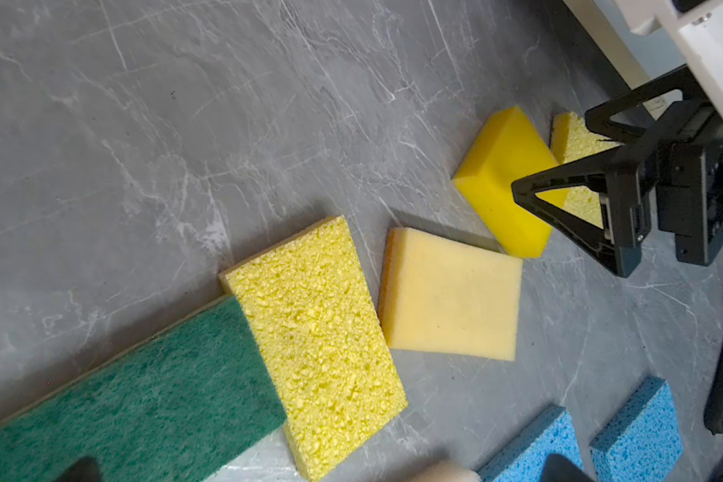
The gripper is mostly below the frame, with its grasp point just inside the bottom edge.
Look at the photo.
To bring the tool in line with the green sponge near (128, 409), nudge it left.
Along the gripper's pointing direction, the green sponge near (128, 409) lies ahead of the fingertips by 3.1 inches.
